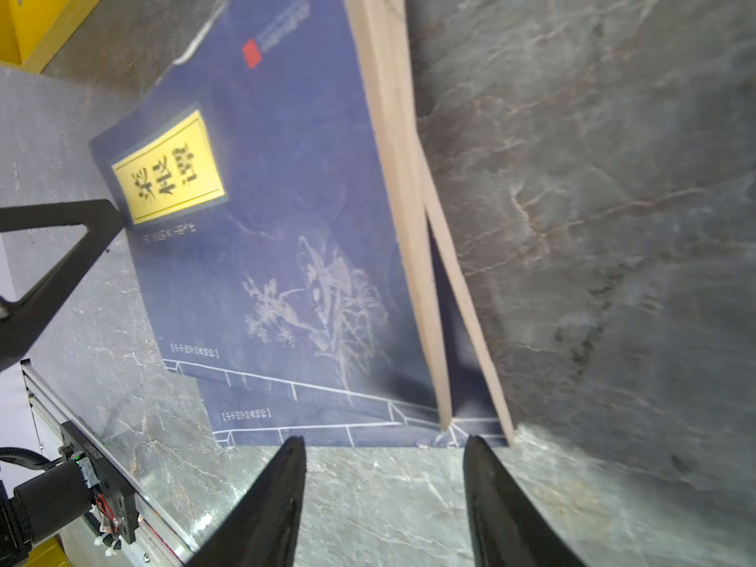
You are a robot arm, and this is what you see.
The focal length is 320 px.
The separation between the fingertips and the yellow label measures 14.0 centimetres.
